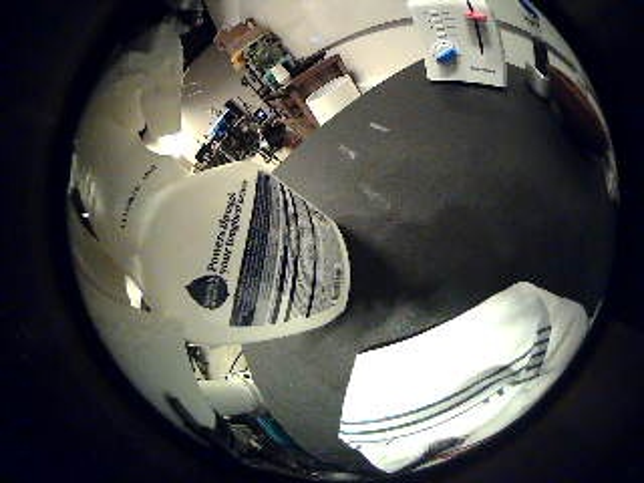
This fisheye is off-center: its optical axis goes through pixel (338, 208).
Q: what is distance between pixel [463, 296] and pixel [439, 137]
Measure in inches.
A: 7.0
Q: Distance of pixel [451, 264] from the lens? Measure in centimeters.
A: 10.0
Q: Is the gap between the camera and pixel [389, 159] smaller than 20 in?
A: Yes
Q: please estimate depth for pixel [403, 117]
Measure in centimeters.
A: 21.0
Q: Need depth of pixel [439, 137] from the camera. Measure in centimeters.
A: 16.1
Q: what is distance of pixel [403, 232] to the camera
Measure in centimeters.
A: 13.3
